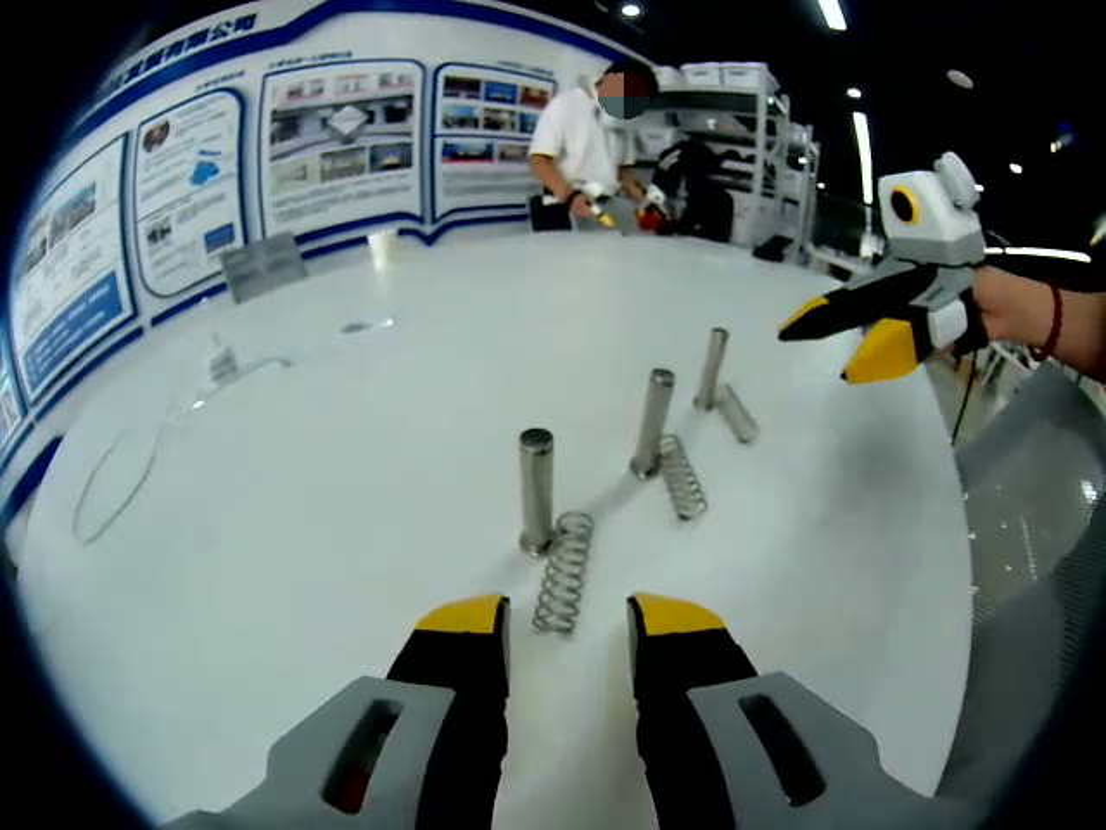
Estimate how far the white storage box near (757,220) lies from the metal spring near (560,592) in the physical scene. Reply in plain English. Close to 99.7 inches.
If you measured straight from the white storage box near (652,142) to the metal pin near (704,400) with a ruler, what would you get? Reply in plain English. 109.4 inches or so.
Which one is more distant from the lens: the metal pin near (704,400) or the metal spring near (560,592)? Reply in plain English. The metal pin is the farther one.
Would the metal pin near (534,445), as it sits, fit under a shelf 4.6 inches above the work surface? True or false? True.
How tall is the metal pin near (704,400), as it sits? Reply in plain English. I'd say 2.2 inches.
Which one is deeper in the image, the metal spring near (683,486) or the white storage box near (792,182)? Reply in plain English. The white storage box, it's more distant.
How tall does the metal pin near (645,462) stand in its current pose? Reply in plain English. Its top is 2.3 inches up.
